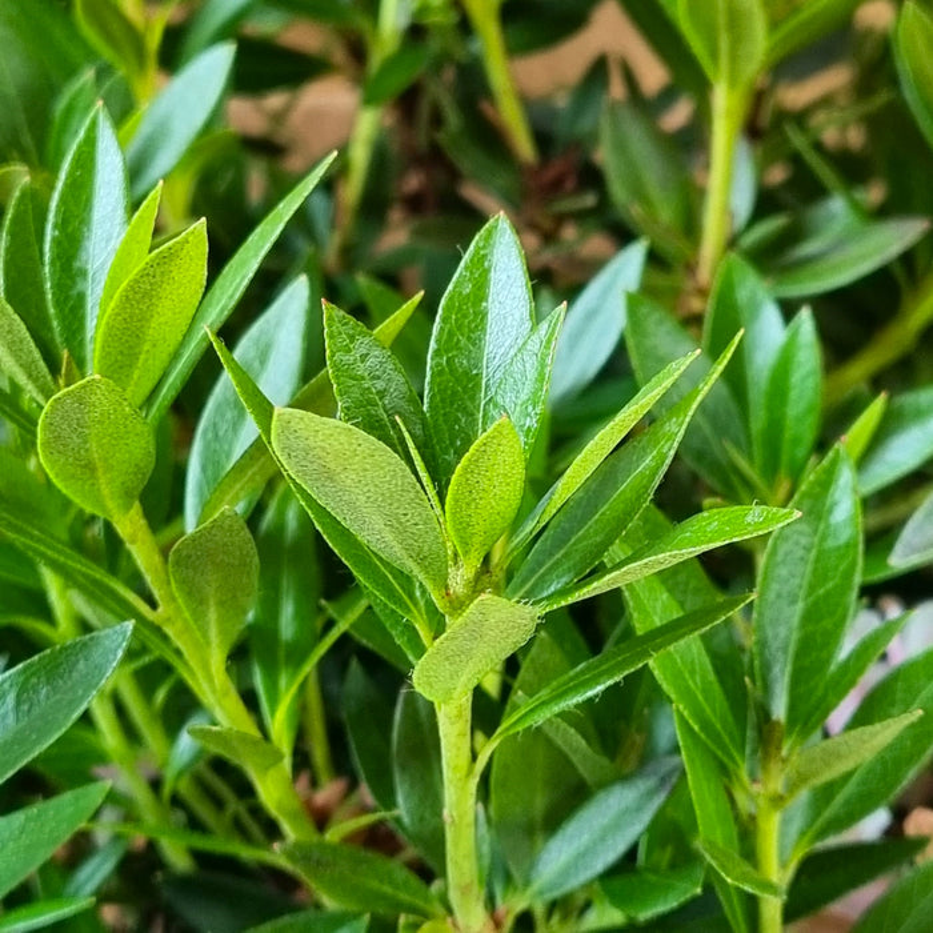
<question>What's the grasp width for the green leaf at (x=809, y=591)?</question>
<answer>1.2 centimeters</answer>
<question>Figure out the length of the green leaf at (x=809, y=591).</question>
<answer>3.3 centimeters</answer>
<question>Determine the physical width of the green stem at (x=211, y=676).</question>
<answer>0.4 centimeters</answer>
